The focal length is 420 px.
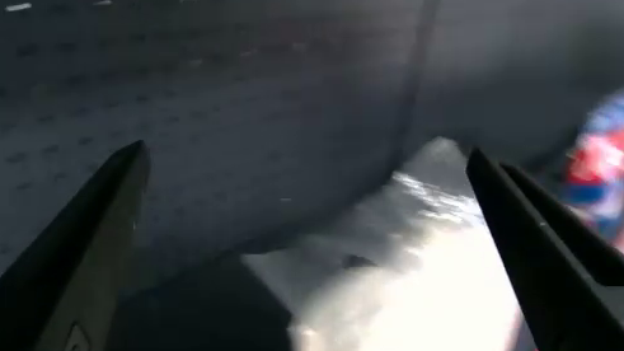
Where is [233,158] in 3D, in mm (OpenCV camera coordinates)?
(-81, -17, 427)

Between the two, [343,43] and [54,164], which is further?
[343,43]

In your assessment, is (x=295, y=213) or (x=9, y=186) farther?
(x=295, y=213)

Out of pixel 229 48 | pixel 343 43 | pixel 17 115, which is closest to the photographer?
pixel 17 115

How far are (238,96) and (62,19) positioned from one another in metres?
0.167

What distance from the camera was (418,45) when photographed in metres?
0.567

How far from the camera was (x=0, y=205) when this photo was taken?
0.287 m

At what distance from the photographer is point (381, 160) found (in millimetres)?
632

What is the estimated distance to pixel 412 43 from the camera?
0.557 meters

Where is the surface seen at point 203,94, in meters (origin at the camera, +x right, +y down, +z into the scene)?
(-0.099, -0.074, 0.378)

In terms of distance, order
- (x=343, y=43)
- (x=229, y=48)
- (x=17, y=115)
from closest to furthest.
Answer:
(x=17, y=115)
(x=229, y=48)
(x=343, y=43)

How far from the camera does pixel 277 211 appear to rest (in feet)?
1.636

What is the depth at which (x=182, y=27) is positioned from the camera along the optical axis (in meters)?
0.342

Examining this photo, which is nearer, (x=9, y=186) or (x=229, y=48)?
(x=9, y=186)

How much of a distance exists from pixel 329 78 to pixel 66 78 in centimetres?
28.2

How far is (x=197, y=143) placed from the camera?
15.40 inches

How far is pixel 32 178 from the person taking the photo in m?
0.296

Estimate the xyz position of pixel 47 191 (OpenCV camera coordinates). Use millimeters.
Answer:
(-204, 12, 307)

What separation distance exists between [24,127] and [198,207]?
0.176m

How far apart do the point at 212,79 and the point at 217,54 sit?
0.023 meters

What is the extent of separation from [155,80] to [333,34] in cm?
21.1

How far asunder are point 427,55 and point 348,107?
152 mm

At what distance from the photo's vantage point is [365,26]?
48.8 cm
